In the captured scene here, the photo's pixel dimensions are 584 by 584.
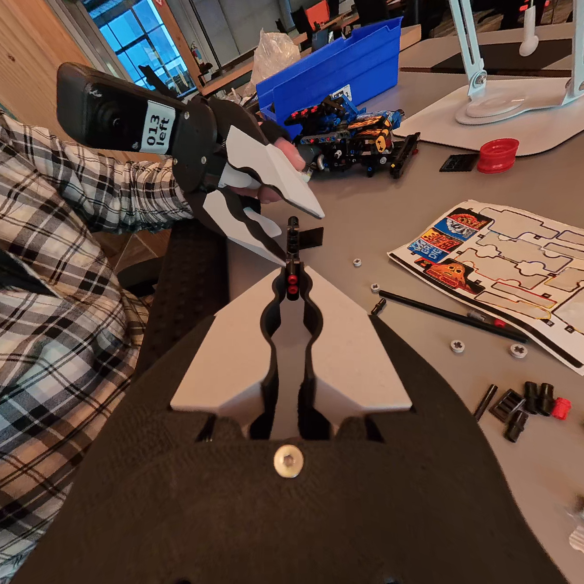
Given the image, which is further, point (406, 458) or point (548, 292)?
point (548, 292)

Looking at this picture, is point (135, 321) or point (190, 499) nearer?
point (190, 499)

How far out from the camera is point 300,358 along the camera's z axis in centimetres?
19.9

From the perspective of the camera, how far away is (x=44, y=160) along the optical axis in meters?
0.31

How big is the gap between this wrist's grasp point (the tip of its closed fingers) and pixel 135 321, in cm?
26.6

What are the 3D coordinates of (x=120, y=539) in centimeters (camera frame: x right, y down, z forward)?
(-2.8, 4.0, 4.0)

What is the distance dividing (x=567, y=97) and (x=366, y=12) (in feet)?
9.03

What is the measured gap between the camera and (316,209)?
6.66 inches

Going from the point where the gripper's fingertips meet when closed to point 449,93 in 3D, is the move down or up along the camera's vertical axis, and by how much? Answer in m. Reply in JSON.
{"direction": "up", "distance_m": 0.323}

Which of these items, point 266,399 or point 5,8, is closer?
point 266,399

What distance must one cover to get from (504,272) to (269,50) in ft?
3.48

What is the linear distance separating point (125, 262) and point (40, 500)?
245.7cm

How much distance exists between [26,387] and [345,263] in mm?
296

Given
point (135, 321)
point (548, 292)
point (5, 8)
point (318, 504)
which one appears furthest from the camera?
point (5, 8)

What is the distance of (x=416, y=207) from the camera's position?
0.864 ft

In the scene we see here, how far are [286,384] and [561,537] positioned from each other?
0.15 metres

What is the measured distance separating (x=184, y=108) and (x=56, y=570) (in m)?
0.28

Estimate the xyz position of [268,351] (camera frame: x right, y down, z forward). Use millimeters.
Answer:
(-8, 19, 79)

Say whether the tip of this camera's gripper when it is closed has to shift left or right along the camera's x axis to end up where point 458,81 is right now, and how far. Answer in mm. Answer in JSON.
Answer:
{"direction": "right", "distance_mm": 295}

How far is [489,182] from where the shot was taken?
24.8cm

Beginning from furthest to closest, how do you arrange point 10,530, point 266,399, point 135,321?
point 135,321
point 10,530
point 266,399

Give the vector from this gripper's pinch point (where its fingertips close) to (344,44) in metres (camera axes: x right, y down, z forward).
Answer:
(0.133, -0.615, 0.470)

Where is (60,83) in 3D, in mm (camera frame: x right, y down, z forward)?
(-139, -126, 148)

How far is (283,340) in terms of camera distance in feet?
0.71

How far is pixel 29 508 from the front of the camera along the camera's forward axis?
20.9cm

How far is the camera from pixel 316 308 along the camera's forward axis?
0.10 meters

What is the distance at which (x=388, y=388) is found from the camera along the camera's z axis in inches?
2.69
